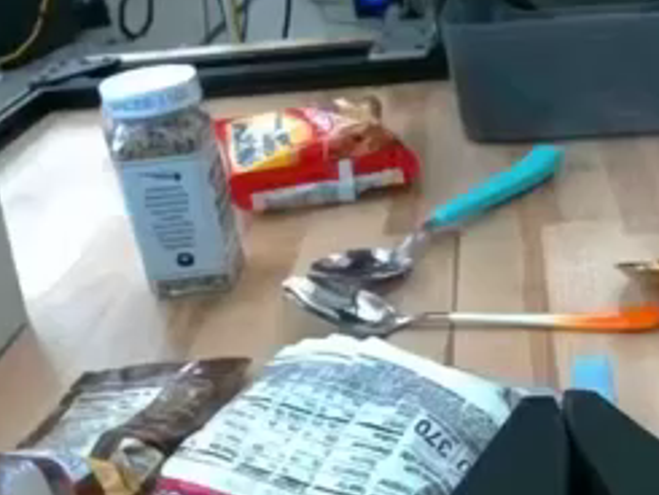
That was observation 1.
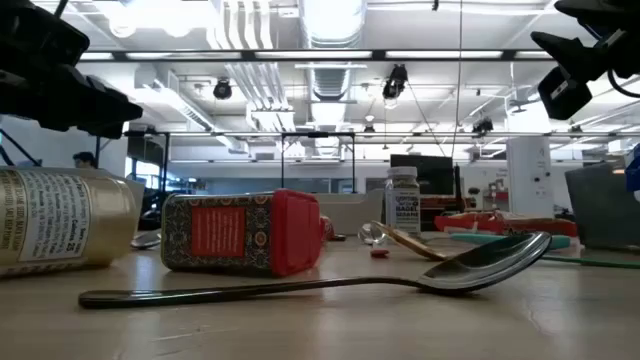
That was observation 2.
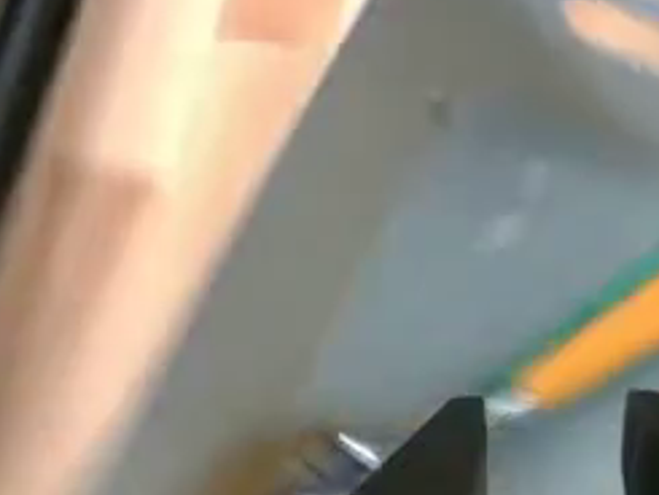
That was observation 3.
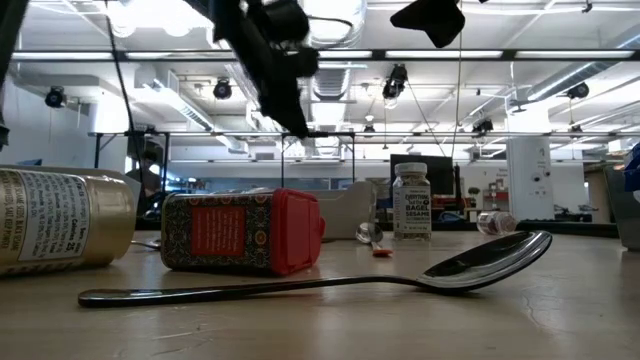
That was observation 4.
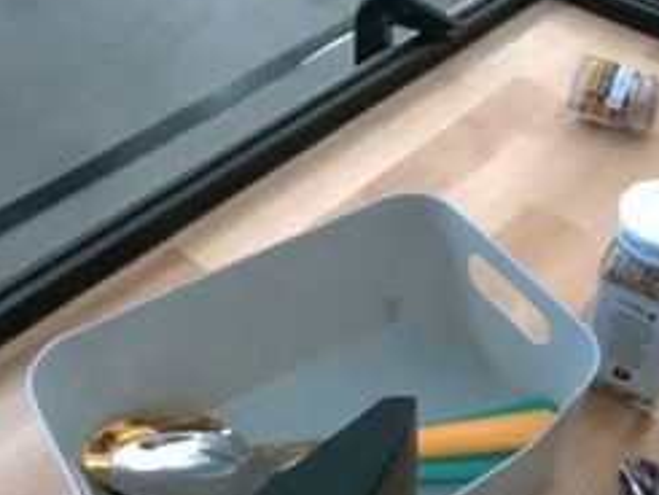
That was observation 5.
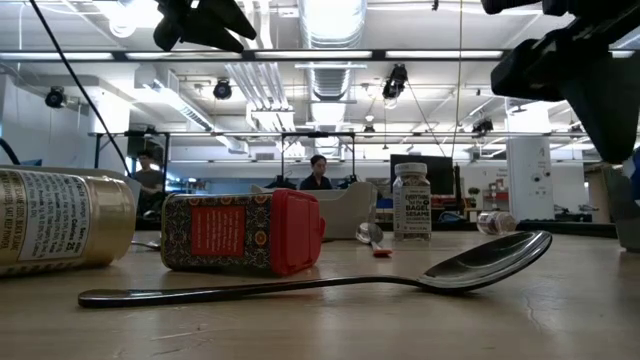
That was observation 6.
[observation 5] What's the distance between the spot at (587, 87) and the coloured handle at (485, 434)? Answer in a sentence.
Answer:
The spot at (587, 87) and the coloured handle at (485, 434) are 0.289 meters apart.
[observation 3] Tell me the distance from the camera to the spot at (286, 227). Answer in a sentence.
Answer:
The range from the camera to the spot at (286, 227) is 0.226 meters.
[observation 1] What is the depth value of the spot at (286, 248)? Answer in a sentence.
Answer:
The camera sees the spot at (286, 248) at a depth of 0.489 meters.
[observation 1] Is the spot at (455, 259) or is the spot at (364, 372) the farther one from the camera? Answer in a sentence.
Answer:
Of the spot at (455, 259) and the spot at (364, 372), the one with the larger depth is the spot at (455, 259).
